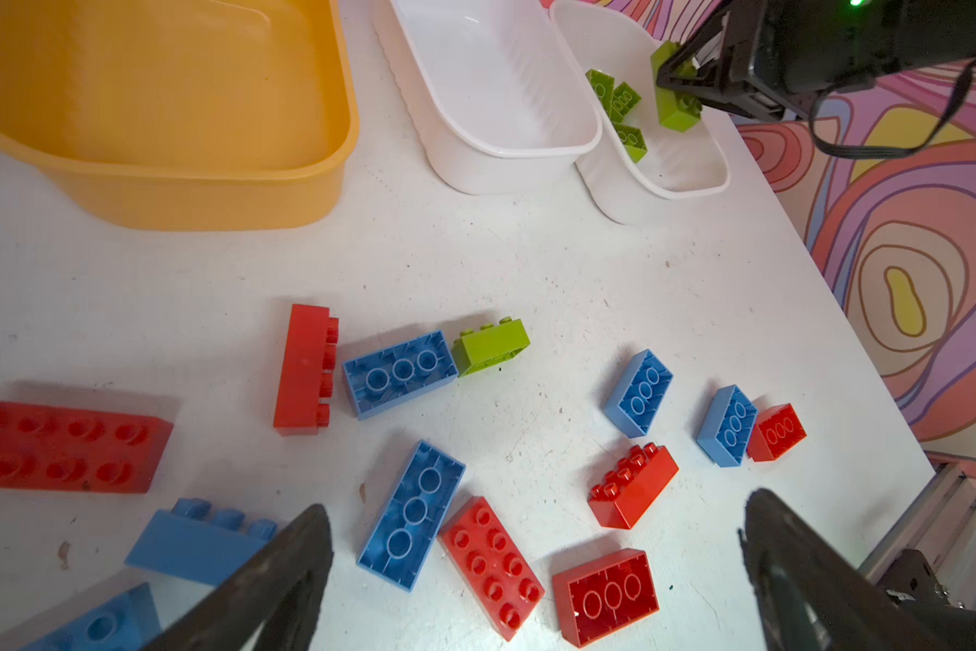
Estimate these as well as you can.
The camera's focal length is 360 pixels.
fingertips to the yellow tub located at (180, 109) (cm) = 32.9
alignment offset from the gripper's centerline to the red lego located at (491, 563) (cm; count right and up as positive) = [-0.8, -12.3]
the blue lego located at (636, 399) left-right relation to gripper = right
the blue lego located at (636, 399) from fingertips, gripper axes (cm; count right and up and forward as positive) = [10.5, -9.5, 17.0]
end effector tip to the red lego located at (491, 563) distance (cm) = 14.0
